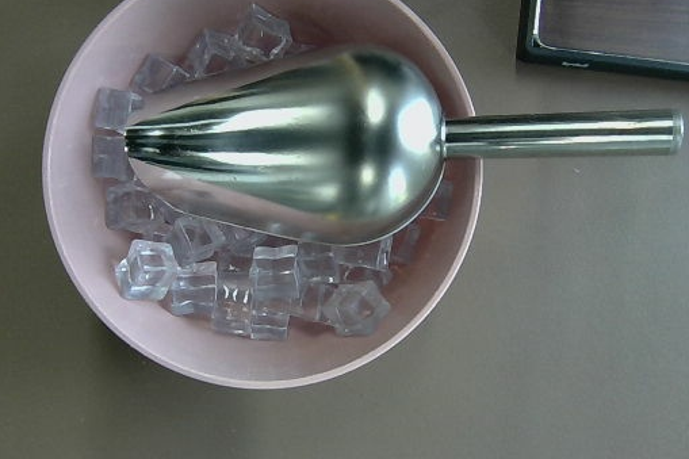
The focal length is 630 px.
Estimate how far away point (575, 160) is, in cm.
38.9
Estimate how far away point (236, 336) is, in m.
0.334
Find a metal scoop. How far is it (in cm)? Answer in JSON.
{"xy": [325, 150], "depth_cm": 27.3}
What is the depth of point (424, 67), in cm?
29.6
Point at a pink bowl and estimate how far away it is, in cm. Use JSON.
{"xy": [330, 6], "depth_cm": 31.0}
